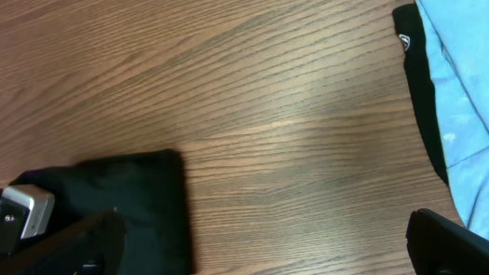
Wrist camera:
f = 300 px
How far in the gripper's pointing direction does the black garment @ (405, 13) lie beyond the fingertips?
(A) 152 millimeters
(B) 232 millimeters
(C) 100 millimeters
(B)
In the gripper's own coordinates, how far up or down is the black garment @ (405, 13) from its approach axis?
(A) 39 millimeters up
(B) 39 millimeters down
(A)
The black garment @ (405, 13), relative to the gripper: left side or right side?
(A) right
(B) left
(A)
